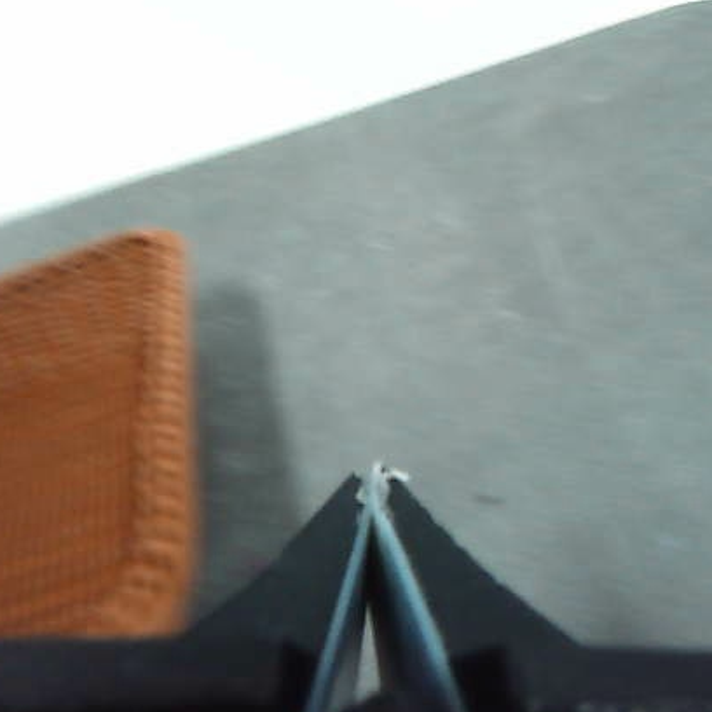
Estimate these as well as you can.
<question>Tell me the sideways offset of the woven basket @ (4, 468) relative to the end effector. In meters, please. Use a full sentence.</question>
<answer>The lateral move that lines the hand up with the woven basket @ (4, 468) is 0.173 m left.</answer>
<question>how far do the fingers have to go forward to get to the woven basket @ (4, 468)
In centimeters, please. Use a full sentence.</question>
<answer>Along the tool axis, the woven basket @ (4, 468) sits beyond the tool tip by 20.4 cm.</answer>
